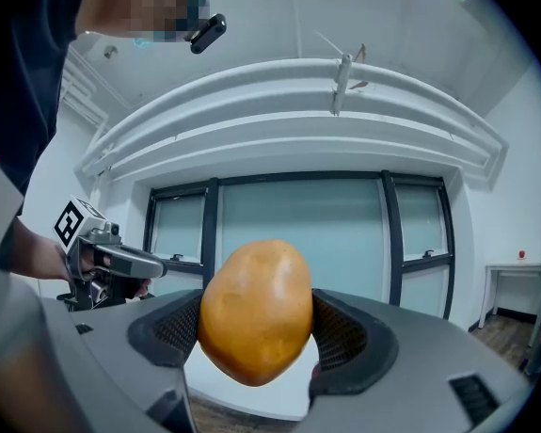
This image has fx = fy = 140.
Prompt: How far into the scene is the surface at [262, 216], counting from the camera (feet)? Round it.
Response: 4 feet

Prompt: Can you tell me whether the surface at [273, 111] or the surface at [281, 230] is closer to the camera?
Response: the surface at [273, 111]

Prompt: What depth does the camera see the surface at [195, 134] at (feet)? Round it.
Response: 3 feet

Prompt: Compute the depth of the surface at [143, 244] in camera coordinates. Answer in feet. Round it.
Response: 4 feet

